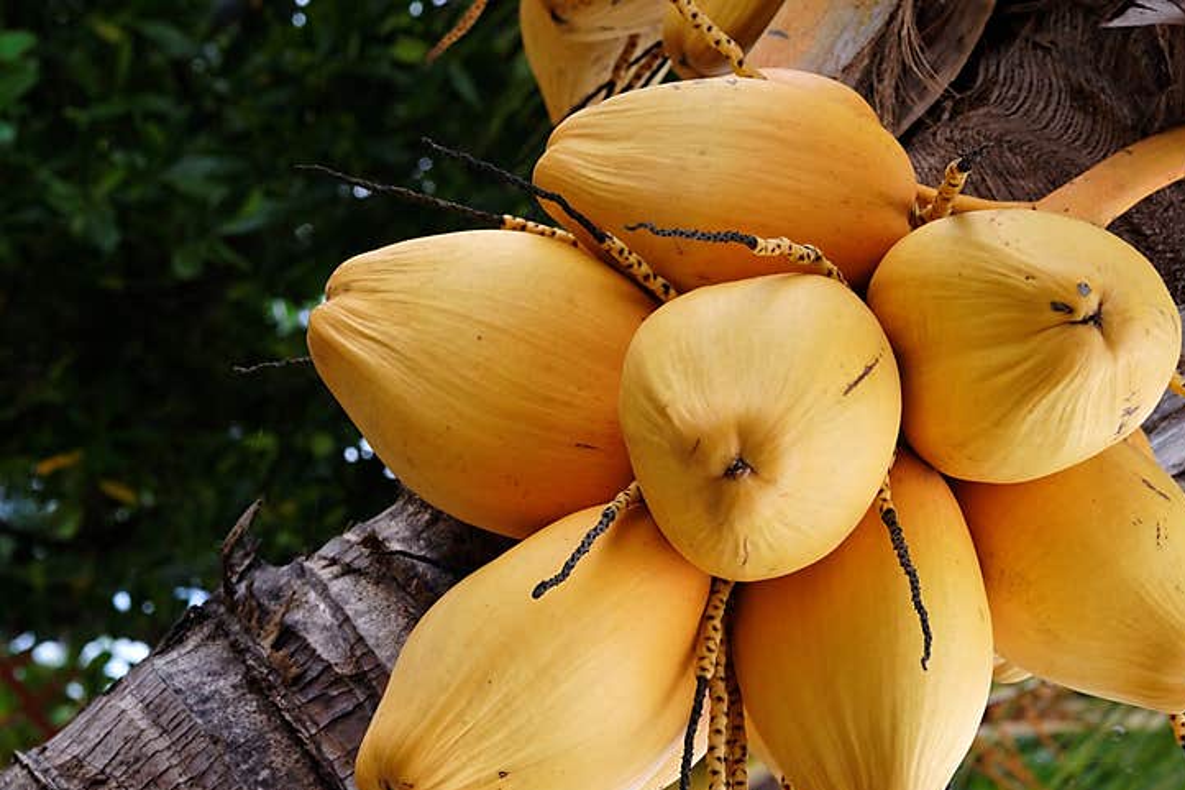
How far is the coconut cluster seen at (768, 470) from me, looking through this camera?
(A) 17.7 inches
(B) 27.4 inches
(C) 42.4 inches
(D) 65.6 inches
(C) 42.4 inches

